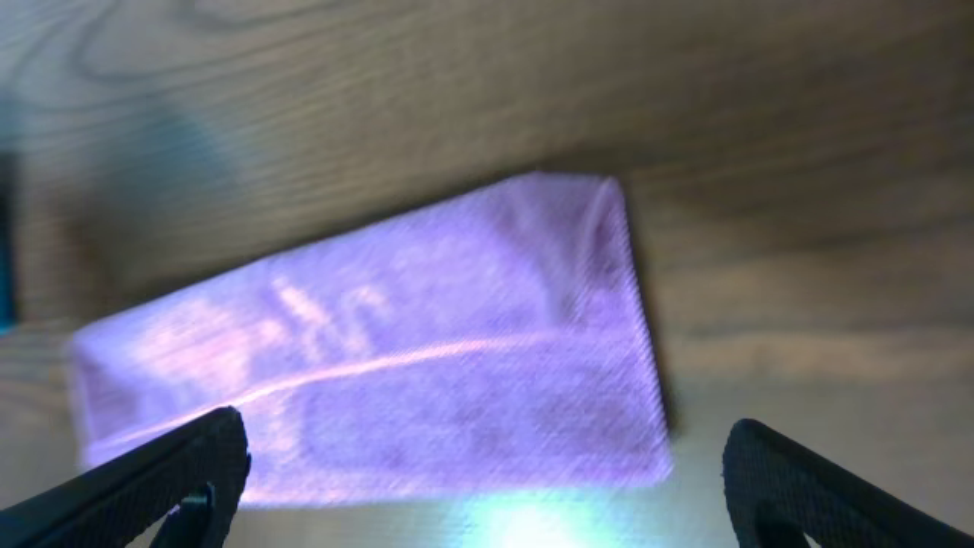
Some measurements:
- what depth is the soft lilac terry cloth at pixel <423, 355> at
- about 21.6 centimetres
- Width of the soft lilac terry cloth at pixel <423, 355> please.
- about 12.2 centimetres
